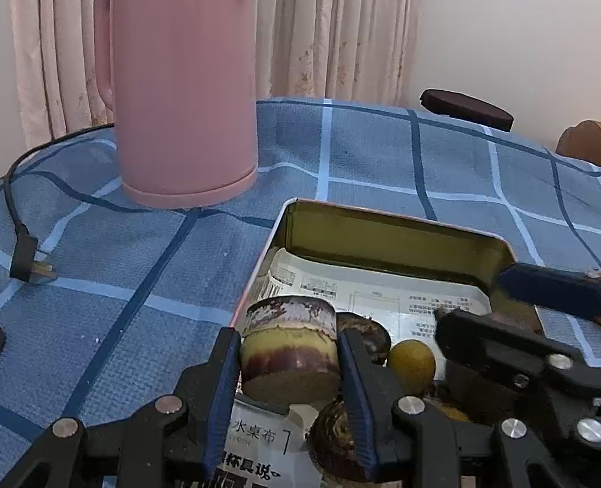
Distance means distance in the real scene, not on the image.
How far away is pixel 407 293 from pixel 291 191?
0.483 feet

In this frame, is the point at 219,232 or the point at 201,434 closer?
the point at 201,434

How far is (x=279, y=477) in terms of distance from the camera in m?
0.122

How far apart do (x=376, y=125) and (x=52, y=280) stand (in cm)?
35.6

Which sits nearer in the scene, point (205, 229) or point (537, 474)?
point (537, 474)

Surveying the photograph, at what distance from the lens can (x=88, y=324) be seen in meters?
0.174

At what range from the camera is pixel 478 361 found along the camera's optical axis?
10.0 cm

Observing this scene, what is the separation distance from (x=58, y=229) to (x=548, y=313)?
393mm

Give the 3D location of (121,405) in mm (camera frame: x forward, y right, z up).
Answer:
(137, -84, -76)

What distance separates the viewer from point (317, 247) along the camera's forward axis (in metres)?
0.239

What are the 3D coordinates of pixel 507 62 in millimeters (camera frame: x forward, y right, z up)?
(1960, 1501, 1303)

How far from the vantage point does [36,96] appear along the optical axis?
0.562m

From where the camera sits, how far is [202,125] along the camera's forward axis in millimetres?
261

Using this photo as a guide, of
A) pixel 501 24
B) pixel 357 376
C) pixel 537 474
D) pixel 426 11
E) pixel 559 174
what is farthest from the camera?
pixel 426 11

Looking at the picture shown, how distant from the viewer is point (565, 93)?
5.913 feet

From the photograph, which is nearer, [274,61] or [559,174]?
[559,174]

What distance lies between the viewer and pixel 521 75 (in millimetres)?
1945

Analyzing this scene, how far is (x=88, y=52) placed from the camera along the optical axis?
0.632 metres

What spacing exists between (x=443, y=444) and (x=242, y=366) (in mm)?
65

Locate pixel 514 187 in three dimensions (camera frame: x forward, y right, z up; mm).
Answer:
(363, 259, 68)

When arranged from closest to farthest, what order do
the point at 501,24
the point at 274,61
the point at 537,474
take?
the point at 537,474
the point at 274,61
the point at 501,24

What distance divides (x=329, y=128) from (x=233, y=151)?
0.135 metres

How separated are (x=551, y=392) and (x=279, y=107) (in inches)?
15.15
